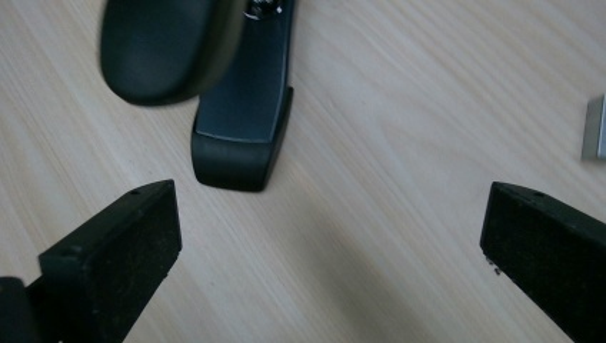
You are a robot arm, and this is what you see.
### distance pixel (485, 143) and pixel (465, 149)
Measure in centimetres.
That's roughly 1.1 centimetres.

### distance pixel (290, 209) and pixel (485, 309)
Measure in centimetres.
That's roughly 11.0 centimetres.

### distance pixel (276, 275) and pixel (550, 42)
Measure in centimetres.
That's roughly 20.5 centimetres.

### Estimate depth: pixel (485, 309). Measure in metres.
That's 0.154 metres.

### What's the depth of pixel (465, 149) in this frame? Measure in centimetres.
About 17.0 centimetres.

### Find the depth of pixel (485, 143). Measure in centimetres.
17.0 centimetres or so.

